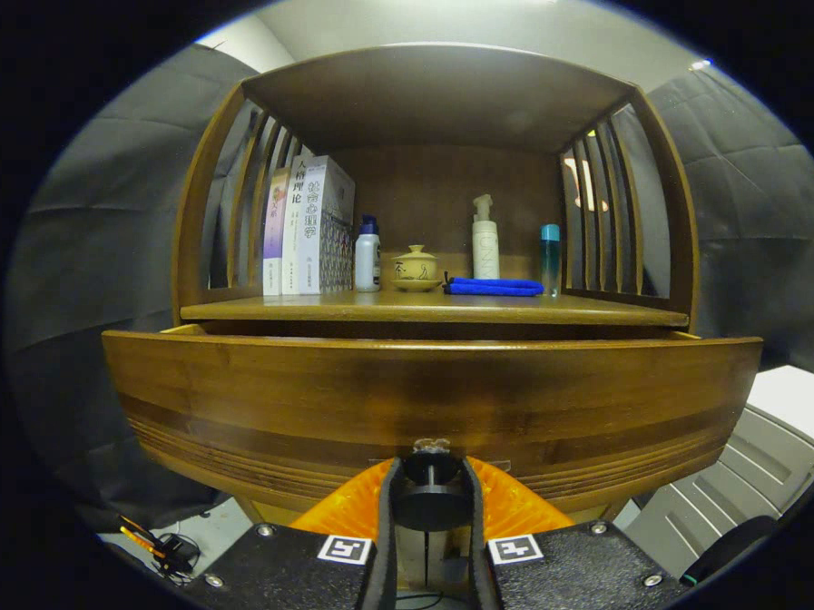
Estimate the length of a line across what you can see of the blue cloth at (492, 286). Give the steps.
Actual size ≈ 13.7 cm
Endpoints: (447, 285), (543, 288)
Size in the image = √((543 - 447)² + (288 - 285)²) = 96 px
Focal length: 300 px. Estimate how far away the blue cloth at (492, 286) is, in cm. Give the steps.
Distance = focal length · actual size / size in the image = 300 · 13.7 / 96 = 42.8 cm
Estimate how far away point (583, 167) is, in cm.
39.9
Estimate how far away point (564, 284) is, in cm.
54.3
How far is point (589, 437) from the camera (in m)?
0.142
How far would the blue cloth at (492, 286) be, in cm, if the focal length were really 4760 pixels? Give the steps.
Distance = focal length · actual size / size in the image = 4760 · 13.7 / 96 = 679.3 cm
